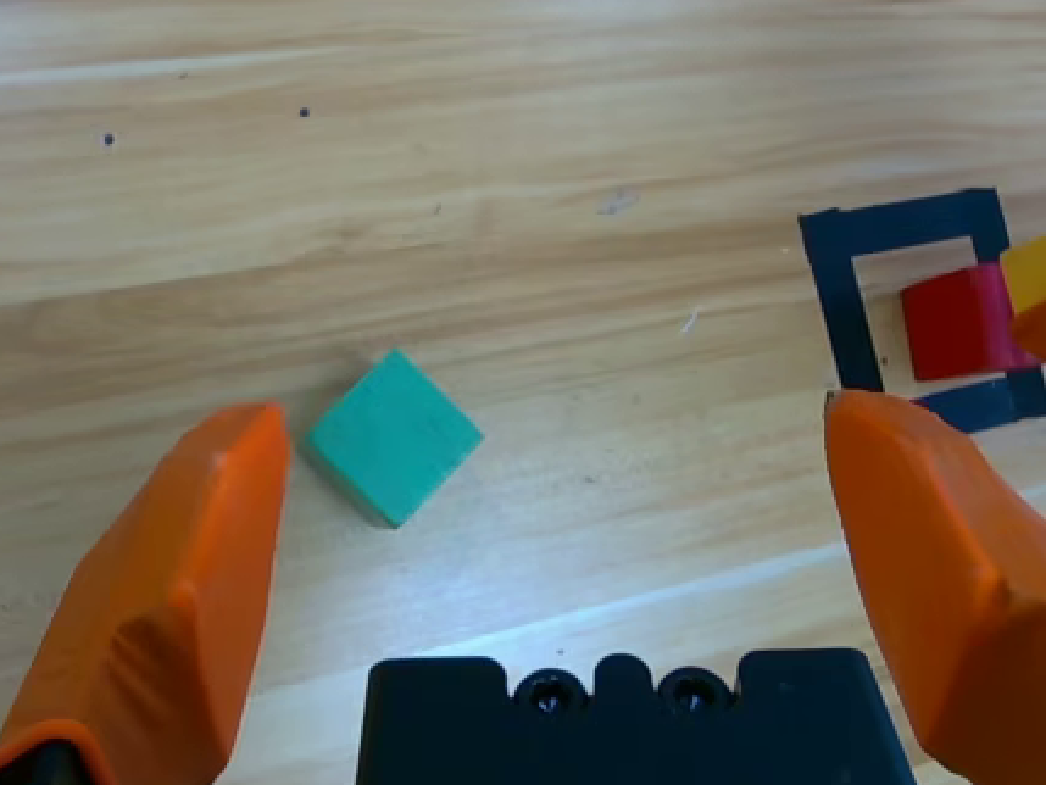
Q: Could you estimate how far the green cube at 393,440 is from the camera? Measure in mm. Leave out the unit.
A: 293
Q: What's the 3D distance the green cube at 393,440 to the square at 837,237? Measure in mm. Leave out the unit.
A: 213
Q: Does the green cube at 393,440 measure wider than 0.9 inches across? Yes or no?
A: Yes.
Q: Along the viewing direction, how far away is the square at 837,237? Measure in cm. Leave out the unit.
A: 39.4
